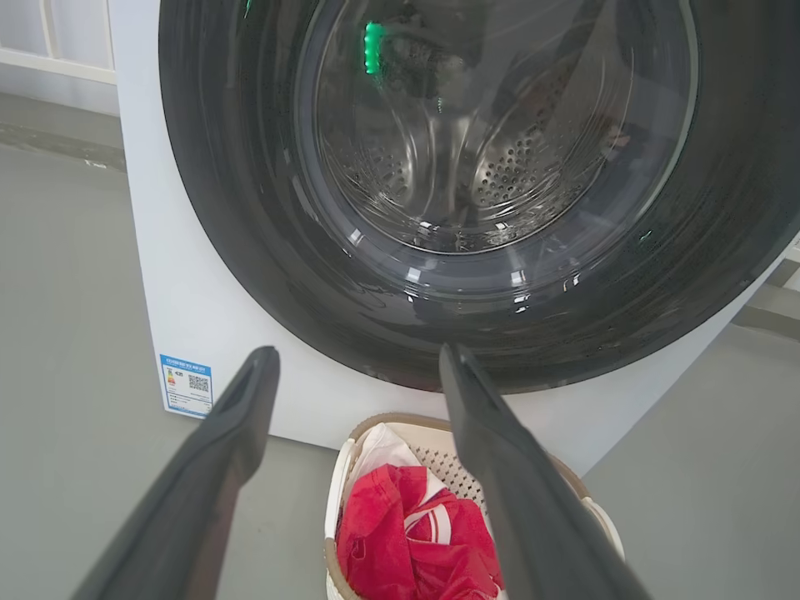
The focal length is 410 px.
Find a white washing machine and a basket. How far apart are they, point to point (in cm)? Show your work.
White washing machine: pixel (520, 177), depth: about 36.8 cm
Basket: pixel (423, 432), depth: about 52.6 cm
Gap in the image plane: about 28.2 cm
Depth gap = 52.6 - 36.8 = 15.8 cm
Distance = sqrt(gap in the image plane^2 + depth gap^2) = sqrt(28.2^2 + 15.8^2) = 32.3 cm
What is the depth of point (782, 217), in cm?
28.5
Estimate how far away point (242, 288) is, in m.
0.44
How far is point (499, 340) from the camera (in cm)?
39.5
